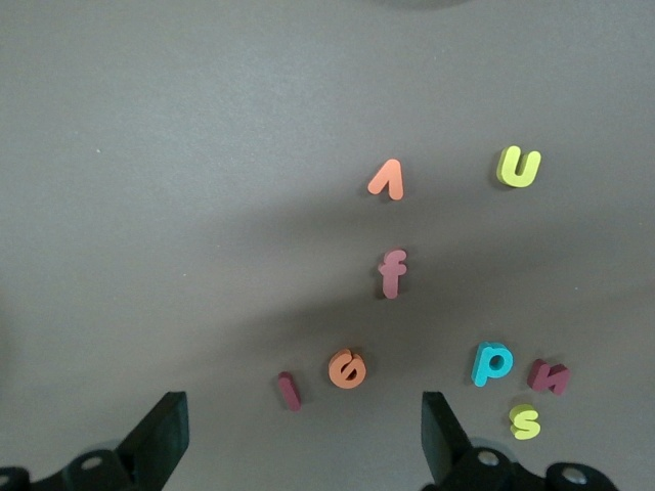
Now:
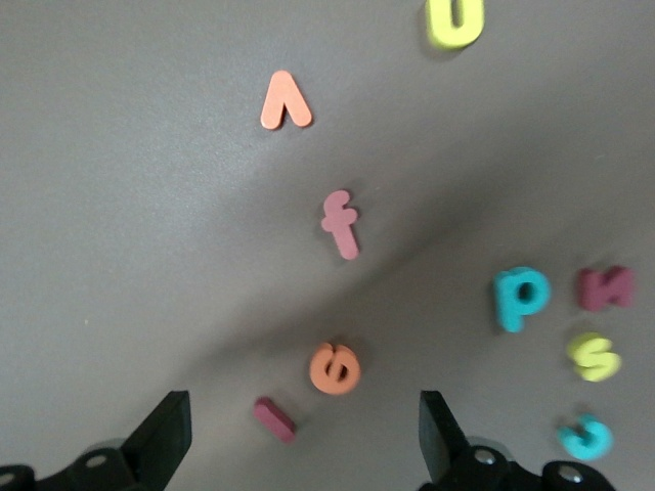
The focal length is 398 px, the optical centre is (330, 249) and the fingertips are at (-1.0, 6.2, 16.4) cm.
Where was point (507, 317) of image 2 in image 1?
[477, 374]
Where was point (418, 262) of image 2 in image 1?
[432, 316]
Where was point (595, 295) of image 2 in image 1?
[540, 379]
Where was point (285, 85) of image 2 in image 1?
[393, 169]
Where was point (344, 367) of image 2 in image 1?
[354, 371]
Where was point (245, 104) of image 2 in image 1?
[360, 171]
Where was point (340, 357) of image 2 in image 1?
[354, 363]
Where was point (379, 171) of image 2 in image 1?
[430, 246]
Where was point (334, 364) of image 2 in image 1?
[348, 366]
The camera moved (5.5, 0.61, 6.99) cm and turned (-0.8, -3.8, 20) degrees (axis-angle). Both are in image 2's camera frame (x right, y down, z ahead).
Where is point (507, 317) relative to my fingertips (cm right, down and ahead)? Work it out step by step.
In image 1: (477, 374)
Lens distortion: small
With the camera's turn undone = (477, 374) rotated by (0.8, 3.8, -20) degrees = (541, 308)
Shift in x = 541 - 507 = 34 px
Pixels from centre = 541 - 330 = 211 px
Depth = (focal length · move right - pixels from centre · move ahead) / shift = (398 · 5.5 - 211 · 6.99) / 34 = (2189 - 1474.89) / 34 = 714.11 / 34 = 21.0 cm
Right of the camera = (x - centre x) · depth / focal length = (507 - 330) · 21.0 / 398 = 9.3 cm
Down from the camera = (y - centre y) · depth / focal length = (317 - 249) · 21.0 / 398 = 3.6 cm
From the fingertips = (right, down, depth) - fingertips = (9.3, 3.6, 21.0) - (-1.0, 6.2, 16.4) = (10.3, -2.6, 4.6) cm
Between the fingers? no
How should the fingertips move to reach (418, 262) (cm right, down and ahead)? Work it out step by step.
In image 1: (432, 316)
Lens distortion: small
With the camera's turn undone = (432, 316) rotated by (0.8, 3.8, -20) degrees = (476, 267)
Shift in x = 476 - 418 = 58 px
Pixels from centre = 476 - 330 = 146 px
Depth = (focal length · move right - pixels from centre · move ahead) / shift = (398 · 5.5 - 146 · 6.99) / 58 = (2189 - 1020.54) / 58 = 1168.46 / 58 = 20.1 cm
Right of the camera = (x - centre x) · depth / focal length = (418 - 330) · 20.1 / 398 = 4.4 cm
Down from the camera = (y - centre y) · depth / focal length = (262 - 249) · 20.1 / 398 = 0.7 cm
From the fingertips = (right, down, depth) - fingertips = (4.4, 0.7, 20.1) - (-1.0, 6.2, 16.4) = (5.4, -5.5, 3.7) cm
Between the fingers? no
